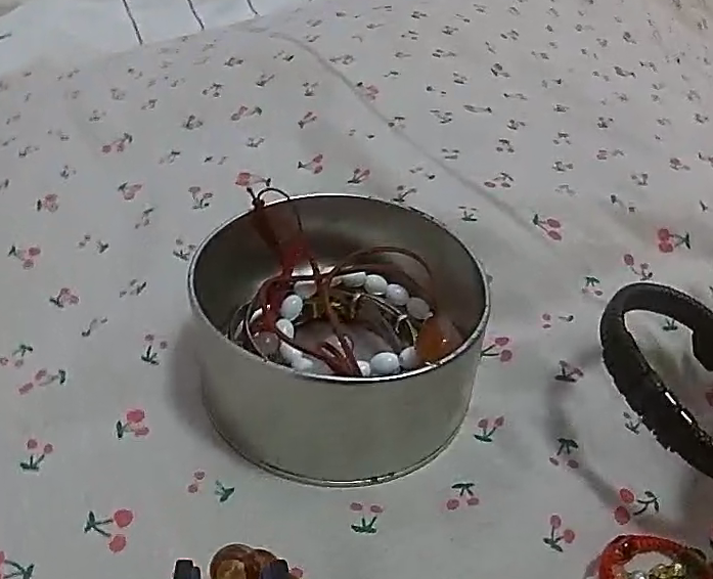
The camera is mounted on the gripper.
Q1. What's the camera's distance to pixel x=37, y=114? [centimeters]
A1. around 38.0cm

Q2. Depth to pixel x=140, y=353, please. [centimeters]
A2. around 22.8cm

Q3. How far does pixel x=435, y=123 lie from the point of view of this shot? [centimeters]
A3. around 36.0cm

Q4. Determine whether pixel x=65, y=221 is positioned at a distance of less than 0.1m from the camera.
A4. no

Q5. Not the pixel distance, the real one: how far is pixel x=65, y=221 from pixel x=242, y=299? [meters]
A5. around 0.122m

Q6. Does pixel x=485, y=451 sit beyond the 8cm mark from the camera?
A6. yes

